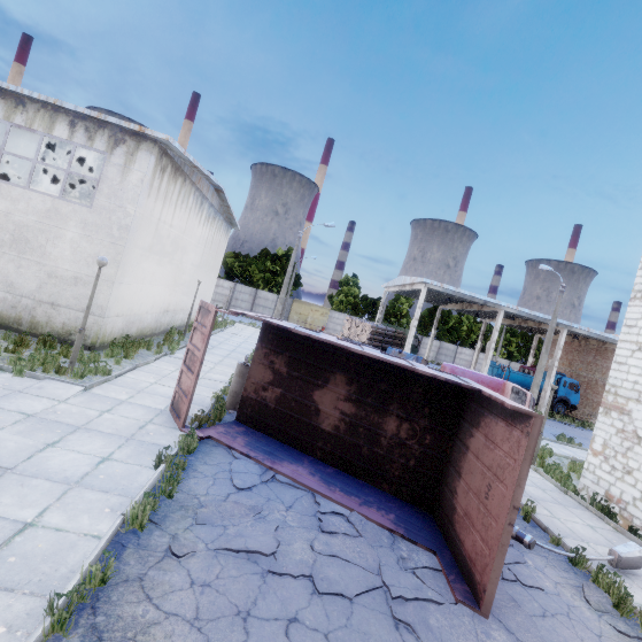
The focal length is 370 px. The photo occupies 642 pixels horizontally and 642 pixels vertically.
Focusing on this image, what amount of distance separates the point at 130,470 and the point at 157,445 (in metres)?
1.20

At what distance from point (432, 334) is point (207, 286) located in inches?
1077

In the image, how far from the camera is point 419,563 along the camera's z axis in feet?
21.0

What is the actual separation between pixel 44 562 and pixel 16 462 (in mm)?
2423

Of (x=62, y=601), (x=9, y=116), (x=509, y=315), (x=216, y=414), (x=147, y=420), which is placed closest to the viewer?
(x=62, y=601)

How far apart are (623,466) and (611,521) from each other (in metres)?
1.69

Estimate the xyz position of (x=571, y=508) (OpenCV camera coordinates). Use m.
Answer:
(7.59, 5.65, 11.07)

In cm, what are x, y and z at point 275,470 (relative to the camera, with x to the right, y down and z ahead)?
(-99, 323, 818)

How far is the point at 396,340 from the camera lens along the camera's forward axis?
3375 centimetres

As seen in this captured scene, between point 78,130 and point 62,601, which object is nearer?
point 62,601

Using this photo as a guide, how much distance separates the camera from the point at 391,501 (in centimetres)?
813

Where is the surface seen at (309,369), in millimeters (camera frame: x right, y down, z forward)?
(-283, 1226, 9546)

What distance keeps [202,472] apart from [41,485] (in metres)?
2.55

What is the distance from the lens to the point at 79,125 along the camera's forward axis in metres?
13.0

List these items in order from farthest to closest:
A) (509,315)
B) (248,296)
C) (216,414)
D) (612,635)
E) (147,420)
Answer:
(248,296) > (509,315) > (216,414) > (147,420) > (612,635)

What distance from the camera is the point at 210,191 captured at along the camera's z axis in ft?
70.0

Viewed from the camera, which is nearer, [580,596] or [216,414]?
[580,596]

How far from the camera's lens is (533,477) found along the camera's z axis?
43.0 feet

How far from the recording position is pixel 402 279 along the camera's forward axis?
3517 centimetres

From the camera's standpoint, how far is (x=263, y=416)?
9992 mm

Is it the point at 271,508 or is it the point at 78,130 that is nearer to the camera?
the point at 271,508

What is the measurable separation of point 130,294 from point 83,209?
11.5 ft

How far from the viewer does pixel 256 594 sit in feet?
16.1
